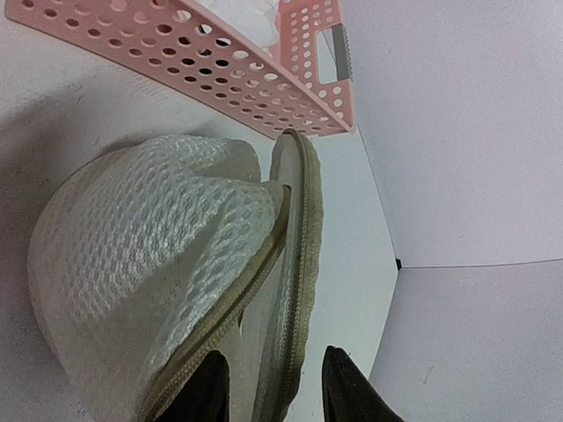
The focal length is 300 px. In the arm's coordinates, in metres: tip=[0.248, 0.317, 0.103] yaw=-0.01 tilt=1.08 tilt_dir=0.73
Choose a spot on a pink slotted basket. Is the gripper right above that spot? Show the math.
Pink slotted basket: pixel (172, 41)
Where the gripper would land: (127, 318)
Gap right in the picture: about -0.016 m, after correcting for the viewing angle (in raw pixels, the point is right of the landing spot)
Gap up in the picture: about 0.153 m
Picture right, in the arm's axes = (cos(yaw), sin(yaw)) = (cos(-0.01), sin(-0.01)) = (1.000, -0.010)
Picture up, in the arm's axes = (-sin(yaw), cos(yaw)) = (0.010, 1.000)
Move = gap right * picture right + gap up * picture up = -0.016 * (1.000, -0.010) + 0.153 * (0.010, 1.000) = (-0.014, 0.153) m
Goal = tip + move = (0.248, 0.317) + (-0.014, 0.153) = (0.234, 0.470) m
Length of the move = sqrt((-0.014)^2 + 0.153^2) = 0.154 m
Lined up (within 0.02 m)? 0.154 >= 0.02, so no
